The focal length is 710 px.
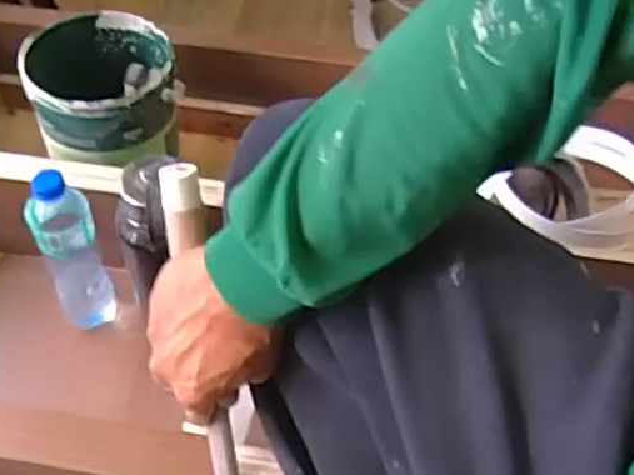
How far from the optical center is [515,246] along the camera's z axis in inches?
19.10

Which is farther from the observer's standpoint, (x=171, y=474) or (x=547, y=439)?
(x=171, y=474)

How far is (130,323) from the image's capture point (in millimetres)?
828

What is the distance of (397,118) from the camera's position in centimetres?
37.0

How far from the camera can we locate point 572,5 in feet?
1.018

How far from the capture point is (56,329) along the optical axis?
0.813m

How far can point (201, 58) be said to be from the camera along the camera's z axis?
3.091 ft

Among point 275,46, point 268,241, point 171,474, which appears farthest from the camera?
point 275,46

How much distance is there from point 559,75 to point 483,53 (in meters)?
0.036

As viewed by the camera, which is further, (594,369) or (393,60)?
(594,369)

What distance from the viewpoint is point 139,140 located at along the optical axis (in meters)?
0.800

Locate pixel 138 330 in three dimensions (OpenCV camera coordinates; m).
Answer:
(-0.209, 0.109, 0.823)

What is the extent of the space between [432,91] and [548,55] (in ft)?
0.185

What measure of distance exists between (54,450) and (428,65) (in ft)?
1.472

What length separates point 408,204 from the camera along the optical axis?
0.392m

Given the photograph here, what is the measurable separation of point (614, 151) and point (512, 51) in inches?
21.50

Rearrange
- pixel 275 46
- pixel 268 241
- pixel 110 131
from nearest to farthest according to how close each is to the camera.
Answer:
pixel 268 241
pixel 110 131
pixel 275 46

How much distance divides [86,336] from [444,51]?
1.988ft

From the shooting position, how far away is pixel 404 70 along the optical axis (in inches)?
14.17

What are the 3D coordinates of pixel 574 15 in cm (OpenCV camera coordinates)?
(11.1, -9.6, 31.2)

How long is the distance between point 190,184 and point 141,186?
16.0 centimetres

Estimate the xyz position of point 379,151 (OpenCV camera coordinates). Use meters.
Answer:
(0.033, -0.046, 0.381)

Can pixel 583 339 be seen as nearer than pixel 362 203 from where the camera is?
No
